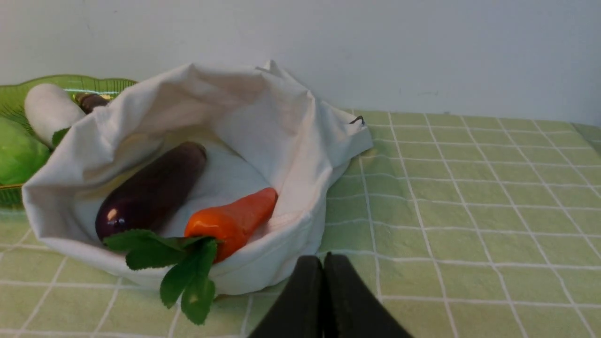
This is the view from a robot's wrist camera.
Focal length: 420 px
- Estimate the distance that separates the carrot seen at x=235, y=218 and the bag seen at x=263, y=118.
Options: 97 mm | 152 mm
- 152 mm
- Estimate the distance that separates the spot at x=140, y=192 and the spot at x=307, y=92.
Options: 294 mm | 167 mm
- 167 mm
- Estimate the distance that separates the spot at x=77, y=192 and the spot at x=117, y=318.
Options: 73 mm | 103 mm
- 103 mm
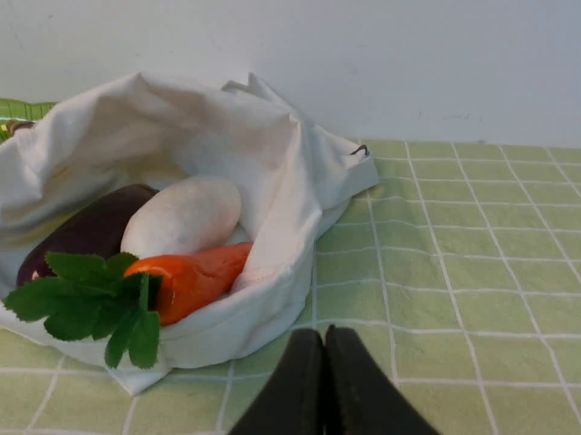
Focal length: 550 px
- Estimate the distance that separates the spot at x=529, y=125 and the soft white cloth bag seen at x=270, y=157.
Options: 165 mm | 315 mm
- 315 mm
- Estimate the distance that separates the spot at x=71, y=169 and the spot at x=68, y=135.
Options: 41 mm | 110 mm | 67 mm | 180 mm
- 41 mm
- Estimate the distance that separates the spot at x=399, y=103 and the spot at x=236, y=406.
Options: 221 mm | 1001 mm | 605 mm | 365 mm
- 365 mm
